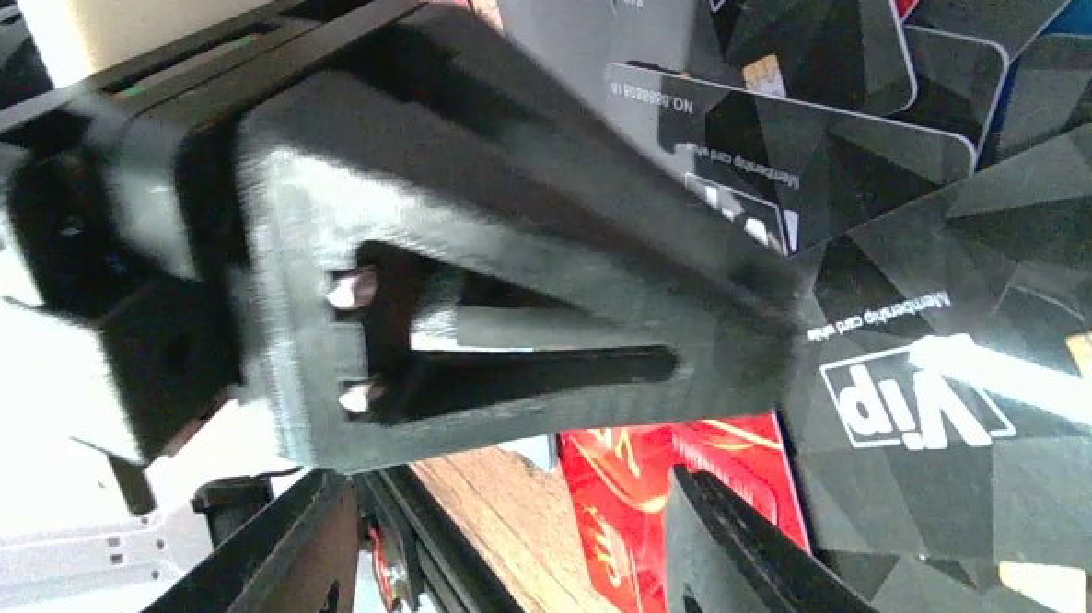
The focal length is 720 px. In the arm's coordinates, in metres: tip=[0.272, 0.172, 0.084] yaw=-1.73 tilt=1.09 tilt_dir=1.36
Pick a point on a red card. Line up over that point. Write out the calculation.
Red card: pixel (754, 455)
Where the gripper would land: (855, 383)
Gap right in the picture ≈ -0.020 m
Gap up in the picture ≈ -0.029 m
Picture right, in the arm's axes = (cos(yaw), sin(yaw)) = (cos(-1.73), sin(-1.73)) = (-0.159, -0.987)
Picture up, in the arm's axes = (-sin(yaw), cos(yaw)) = (0.987, -0.159)
Move = gap right × picture right + gap up × picture up = -0.020 × (-0.159, -0.987) + (-0.029) × (0.987, -0.159) = (-0.025, 0.024) m
Goal = tip + move = (0.272, 0.172) + (-0.025, 0.024) = (0.247, 0.196) m
Distance to move = √((-0.025)² + 0.024²) = 0.035 m
Lined up to begin with (within 0.02 m)? 0.035 ≥ 0.02, so no
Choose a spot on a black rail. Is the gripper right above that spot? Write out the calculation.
Black rail: pixel (448, 584)
Where the gripper would land: (855, 383)
Gap right in the picture ≈ -0.233 m
Gap up in the picture ≈ -0.278 m
Picture right, in the arm's axes = (cos(yaw), sin(yaw)) = (cos(-1.73), sin(-1.73)) = (-0.159, -0.987)
Picture up, in the arm's axes = (-sin(yaw), cos(yaw)) = (0.987, -0.159)
Move = gap right × picture right + gap up × picture up = -0.233 × (-0.159, -0.987) + (-0.278) × (0.987, -0.159) = (-0.237, 0.274) m
Goal = tip + move = (0.272, 0.172) + (-0.237, 0.274) = (0.035, 0.446) m
Distance to move = √((-0.237)² + 0.274²) = 0.362 m
Lined up (within 0.02 m)? 0.362 ≥ 0.02, so no
